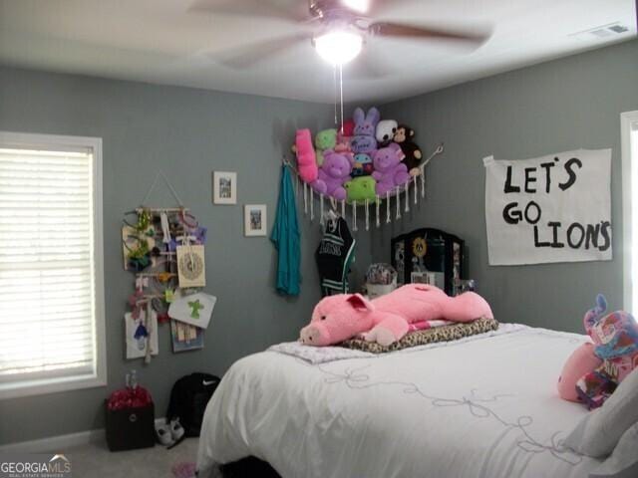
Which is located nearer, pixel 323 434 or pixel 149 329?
pixel 323 434

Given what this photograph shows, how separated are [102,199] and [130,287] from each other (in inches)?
23.5

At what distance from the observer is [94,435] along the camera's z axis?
3.88 metres

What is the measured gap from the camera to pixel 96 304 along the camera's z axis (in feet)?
12.8

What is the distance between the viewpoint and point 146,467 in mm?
3438

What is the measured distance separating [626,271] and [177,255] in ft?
9.00

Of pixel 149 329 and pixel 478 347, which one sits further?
pixel 149 329

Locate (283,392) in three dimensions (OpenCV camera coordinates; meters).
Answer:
(-0.15, 0.65, 2.56)

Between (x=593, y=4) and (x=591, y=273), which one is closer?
(x=593, y=4)

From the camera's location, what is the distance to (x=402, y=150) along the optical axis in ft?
14.9

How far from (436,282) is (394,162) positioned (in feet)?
3.06

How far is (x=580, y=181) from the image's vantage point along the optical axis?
3551mm

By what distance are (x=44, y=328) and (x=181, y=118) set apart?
1630 mm

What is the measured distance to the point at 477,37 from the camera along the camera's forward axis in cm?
318

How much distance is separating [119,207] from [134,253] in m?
0.31

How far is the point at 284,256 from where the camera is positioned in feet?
14.9

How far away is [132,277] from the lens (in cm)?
402

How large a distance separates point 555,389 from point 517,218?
6.14ft

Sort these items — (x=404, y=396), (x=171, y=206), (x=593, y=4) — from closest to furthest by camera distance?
(x=404, y=396) → (x=593, y=4) → (x=171, y=206)

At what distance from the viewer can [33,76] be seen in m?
3.69

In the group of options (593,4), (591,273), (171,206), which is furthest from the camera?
(171,206)

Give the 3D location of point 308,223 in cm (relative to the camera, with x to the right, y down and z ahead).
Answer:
(-8, -12, 473)

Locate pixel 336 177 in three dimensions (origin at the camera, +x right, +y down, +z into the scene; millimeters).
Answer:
(131, -460, 4582)
